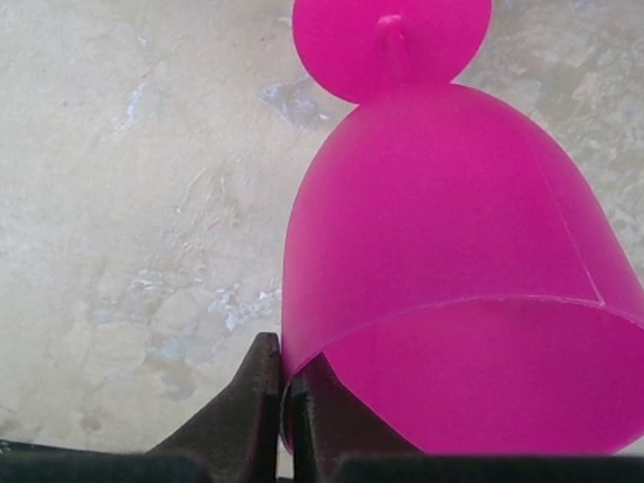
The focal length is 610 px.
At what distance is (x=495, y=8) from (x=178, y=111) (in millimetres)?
170

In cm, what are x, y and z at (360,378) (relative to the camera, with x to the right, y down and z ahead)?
(1.0, 3.7, 16.3)

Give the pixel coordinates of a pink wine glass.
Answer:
(467, 253)

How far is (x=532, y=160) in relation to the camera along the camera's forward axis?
0.13m

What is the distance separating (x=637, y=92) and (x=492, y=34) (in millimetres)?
86

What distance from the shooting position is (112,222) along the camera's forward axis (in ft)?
1.12

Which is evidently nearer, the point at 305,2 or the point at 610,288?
the point at 610,288

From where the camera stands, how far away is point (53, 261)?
345 mm

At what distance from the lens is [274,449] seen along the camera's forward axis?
7.8cm

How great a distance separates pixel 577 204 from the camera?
0.13 metres

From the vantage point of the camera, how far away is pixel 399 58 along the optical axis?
23.6cm

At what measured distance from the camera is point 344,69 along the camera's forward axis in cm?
24.5

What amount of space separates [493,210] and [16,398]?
1.177 ft

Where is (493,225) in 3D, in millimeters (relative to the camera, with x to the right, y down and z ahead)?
(32, -3, 116)

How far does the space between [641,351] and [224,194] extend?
0.24m

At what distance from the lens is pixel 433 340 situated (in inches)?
6.84

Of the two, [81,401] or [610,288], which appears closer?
[610,288]
